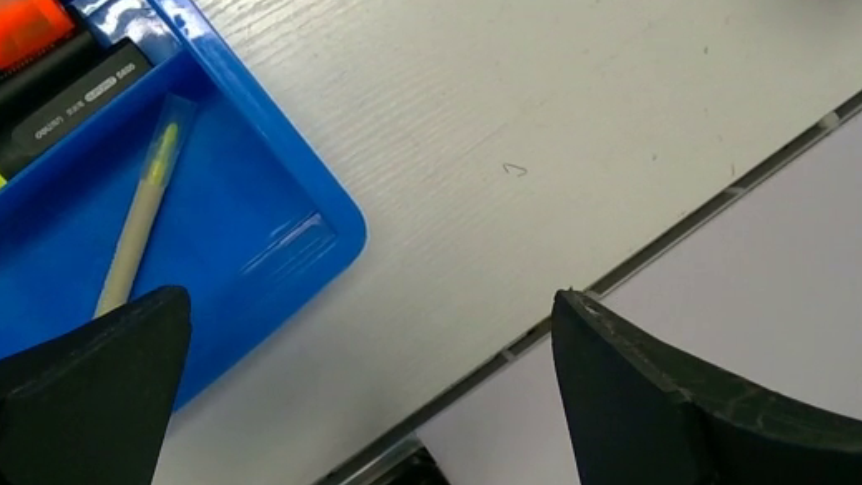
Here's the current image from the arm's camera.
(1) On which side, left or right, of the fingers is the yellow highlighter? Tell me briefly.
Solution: Left, judging by the image.
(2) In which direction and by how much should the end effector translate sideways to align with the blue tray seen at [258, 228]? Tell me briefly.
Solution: 2.2 in to the left or so.
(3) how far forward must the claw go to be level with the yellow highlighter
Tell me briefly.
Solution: About 5.0 in, forward only.
